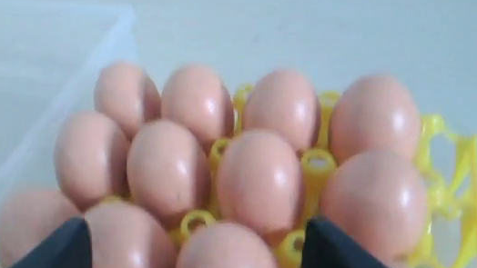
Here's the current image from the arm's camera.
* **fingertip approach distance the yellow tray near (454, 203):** 9 cm
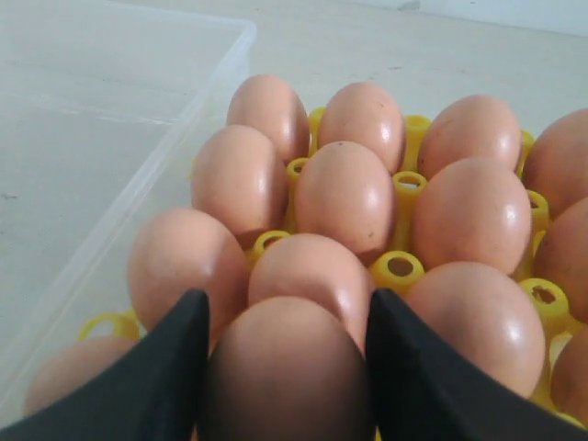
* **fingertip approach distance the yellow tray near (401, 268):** 5 cm
